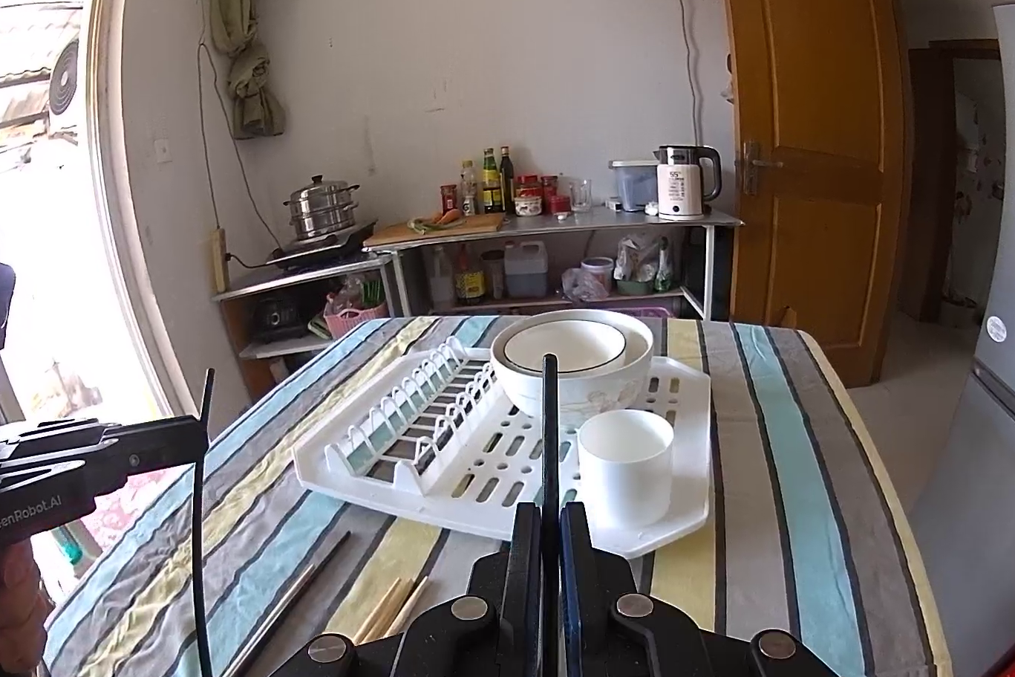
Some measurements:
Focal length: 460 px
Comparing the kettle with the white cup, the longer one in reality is the kettle.
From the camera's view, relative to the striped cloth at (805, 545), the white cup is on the left.
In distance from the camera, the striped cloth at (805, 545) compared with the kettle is closer.
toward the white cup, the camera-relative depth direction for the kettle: closer
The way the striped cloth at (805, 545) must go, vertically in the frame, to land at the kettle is up.
